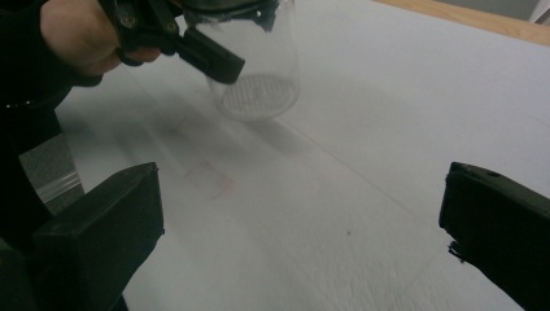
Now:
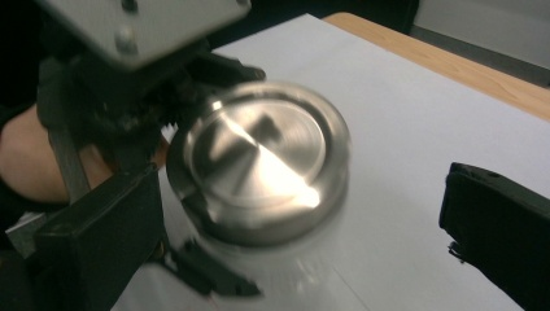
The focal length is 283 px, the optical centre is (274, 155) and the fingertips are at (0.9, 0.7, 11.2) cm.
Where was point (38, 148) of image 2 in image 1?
[74, 8]
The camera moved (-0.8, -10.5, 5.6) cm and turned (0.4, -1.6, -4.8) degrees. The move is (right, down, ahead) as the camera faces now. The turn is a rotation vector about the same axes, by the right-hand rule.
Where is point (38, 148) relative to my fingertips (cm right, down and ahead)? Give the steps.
In image 1: (74, 8)
Lens distortion: small
Corrected for the turn = (74, 8) rotated by (-0.4, 1.6, 4.8) degrees = (99, -2)
Disparity in y = -2 - 148 = -150 px
Pixels from centre = -2 - 155 = -157 px
Depth = (focal length * move down - pixels from centre * move ahead) / disparity = (283 * (-10.5) - (-157) * 5.6) / (-150) = (-2971.5 - (-879.2)) / (-150) = -2092.3 / (-150) = 13.9 cm
Right of the camera = (x - centre x) * depth / focal length = (38 - 274) * 13.9 / 283 = -11.6 cm
Down from the camera = (y - centre y) * depth / focal length = (148 - 155) * 13.9 / 283 = -0.3 cm
From the fingertips = (right, down, depth) - fingertips = (-11.6, -0.3, 13.9) - (0.9, 0.7, 11.2) = (-12.5, -1.0, 2.7) cm
If I closed now, would that point be between the fingertips? no
